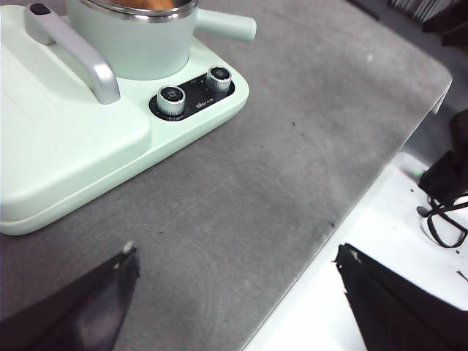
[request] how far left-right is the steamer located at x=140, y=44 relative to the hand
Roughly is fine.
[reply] left: 114mm
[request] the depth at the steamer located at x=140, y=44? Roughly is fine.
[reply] about 378mm
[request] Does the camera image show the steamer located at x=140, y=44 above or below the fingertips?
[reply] above
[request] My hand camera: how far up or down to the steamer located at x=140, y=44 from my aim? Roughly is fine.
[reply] up: 78mm
